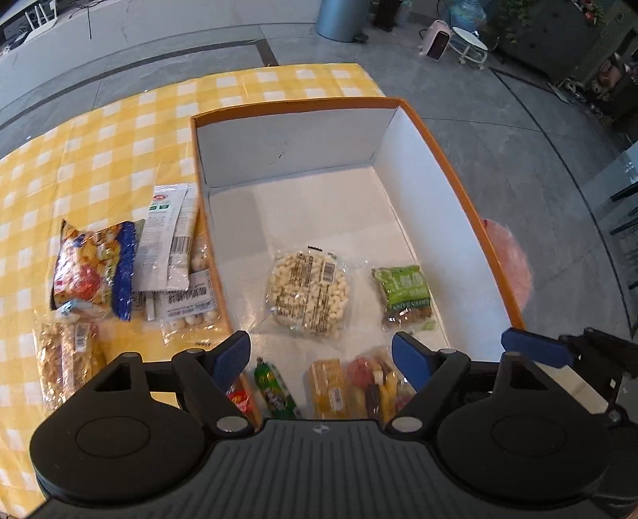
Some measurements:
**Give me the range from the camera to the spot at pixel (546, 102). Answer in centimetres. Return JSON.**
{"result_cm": 159.3}

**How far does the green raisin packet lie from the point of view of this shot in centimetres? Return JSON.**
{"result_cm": 27.8}

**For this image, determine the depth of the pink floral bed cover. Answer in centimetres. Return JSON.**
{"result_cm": null}

